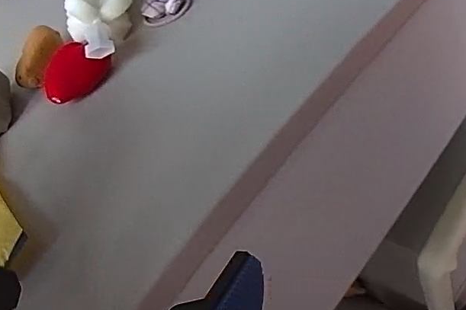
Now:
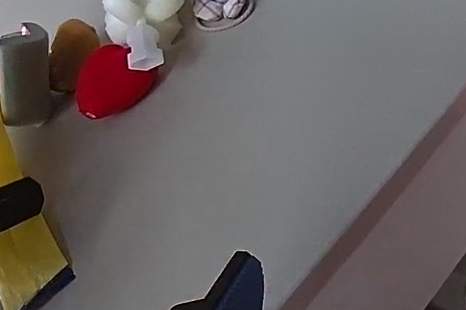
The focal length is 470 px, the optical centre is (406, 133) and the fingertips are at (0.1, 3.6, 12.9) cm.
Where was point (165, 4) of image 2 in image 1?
[116, 5]
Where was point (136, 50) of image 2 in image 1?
[92, 43]
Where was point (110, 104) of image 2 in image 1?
[73, 90]
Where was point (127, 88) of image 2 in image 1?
[87, 78]
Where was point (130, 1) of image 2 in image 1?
[87, 5]
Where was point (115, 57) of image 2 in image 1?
[75, 51]
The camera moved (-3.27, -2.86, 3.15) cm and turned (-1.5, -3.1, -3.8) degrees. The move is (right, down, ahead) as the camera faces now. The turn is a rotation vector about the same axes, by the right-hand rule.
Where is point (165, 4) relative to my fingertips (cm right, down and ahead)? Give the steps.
In image 1: (116, 5)
Lens distortion: too large to triangulate
Estimated depth ≈ 21.6 cm
Right of the camera ≈ -12.6 cm
Down from the camera ≈ -6.8 cm
From the fingertips = (right, down, depth) − fingertips = (-12.6, -6.8, 21.6) − (0.1, 3.6, 12.9) = (-12.7, -10.4, 8.7) cm
Between the fingers? no
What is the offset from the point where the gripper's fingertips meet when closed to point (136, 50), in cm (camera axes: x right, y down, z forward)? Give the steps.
In image 1: (92, 43)
Lens distortion: too large to triangulate
Estimated depth ≈ 19.8 cm
Right of the camera ≈ -13.1 cm
Down from the camera ≈ -4.0 cm
From the fingertips = (right, down, depth) − fingertips = (-13.1, -4.0, 19.8) − (0.1, 3.6, 12.9) = (-13.2, -7.6, 6.9) cm
Between the fingers? no
